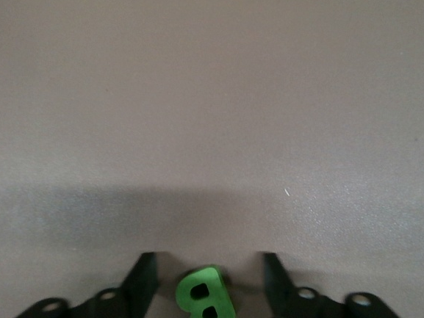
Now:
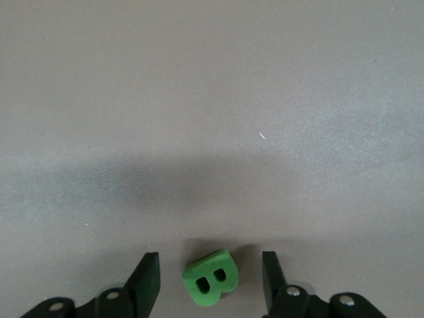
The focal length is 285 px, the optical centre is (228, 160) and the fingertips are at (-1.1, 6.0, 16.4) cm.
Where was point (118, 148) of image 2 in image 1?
[130, 173]
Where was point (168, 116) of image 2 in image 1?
[192, 151]
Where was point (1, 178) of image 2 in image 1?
out of view
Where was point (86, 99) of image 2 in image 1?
[110, 115]
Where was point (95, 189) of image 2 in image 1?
[94, 211]
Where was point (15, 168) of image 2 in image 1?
[14, 170]
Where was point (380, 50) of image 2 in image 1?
[421, 130]
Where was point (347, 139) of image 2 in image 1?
[377, 215]
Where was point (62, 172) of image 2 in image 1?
[63, 186]
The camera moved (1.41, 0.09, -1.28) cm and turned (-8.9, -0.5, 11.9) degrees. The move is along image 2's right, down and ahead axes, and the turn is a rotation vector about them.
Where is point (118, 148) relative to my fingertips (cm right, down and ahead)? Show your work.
Same point in image 1: (130, 173)
Lens distortion: small
Without the rotation = (130, 173) rotated by (8.9, 0.5, -11.9) degrees = (133, 149)
Parallax in x = 133 − 118 = 15 px
Pixels from centre = 133 − 228 = -95 px
Depth = (focal length × move right − pixels from centre × move ahead) ÷ parallax = (285 × 1.41 − (-95) × (-1.28)) ÷ 15 = (401.85 − 121.6) ÷ 15 = 280.25 ÷ 15 = 18.7 cm
Right of the camera = (x − centre x) × depth ÷ focal length = (118 − 228) × 18.7 ÷ 285 = -7.2 cm
Down from the camera = (y − centre y) × depth ÷ focal length = (148 − 160) × 18.7 ÷ 285 = -0.8 cm
Offset = (right, down, depth) − fingertips = (-7.2, -0.8, 18.7) − (-1.1, 6.0, 16.4) = (-6.1, -6.8, 2.3) cm
Between the fingers? no
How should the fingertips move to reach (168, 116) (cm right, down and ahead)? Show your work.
Same point in image 1: (192, 151)
Lens distortion: small
Without the rotation = (192, 151) rotated by (8.9, 0.5, -11.9) degrees = (188, 114)
Parallax in x = 188 − 168 = 20 px
Pixels from centre = 188 − 228 = -40 px
Depth = (focal length × move right − pixels from centre × move ahead) ÷ parallax = (285 × 1.41 − (-40) × (-1.28)) ÷ 20 = (401.85 − 51.2) ÷ 20 = 350.65 ÷ 20 = 17.5 cm
Right of the camera = (x − centre x) × depth ÷ focal length = (168 − 228) × 17.5 ÷ 285 = -3.7 cm
Down from the camera = (y − centre y) × depth ÷ focal length = (116 − 160) × 17.5 ÷ 285 = -2.7 cm
Offset = (right, down, depth) − fingertips = (-3.7, -2.7, 17.5) − (-1.1, 6.0, 16.4) = (-2.6, -8.7, 1.1) cm
Between the fingers? no
